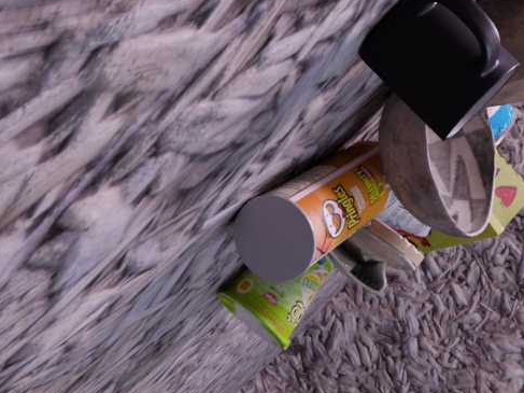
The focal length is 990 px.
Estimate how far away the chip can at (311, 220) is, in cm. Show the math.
Edges: (239, 257), (384, 177)
True size across the view ≈ 15.3 cm
Apparent size = √((384 - 239)² + (257 - 177)²) = 166 px
Depth = focal length × true size / apparent size = 990 × 15.3 / 166 = 91.2 cm
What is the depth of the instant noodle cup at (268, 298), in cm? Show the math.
Edges: (327, 259), (277, 344)
True size across the view ≈ 11.3 cm
Apparent size = √((327 - 277)² + (344 - 259)²) = 99 px
Depth = focal length × true size / apparent size = 990 × 11.3 / 99 = 113.0 cm
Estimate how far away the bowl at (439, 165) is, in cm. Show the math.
Edges: (481, 108), (480, 233)
True size across the view ≈ 12.1 cm
Apparent size = √((481 - 480)² + (233 - 108)²) = 125 px
Depth = focal length × true size / apparent size = 990 × 12.1 / 125 = 95.8 cm
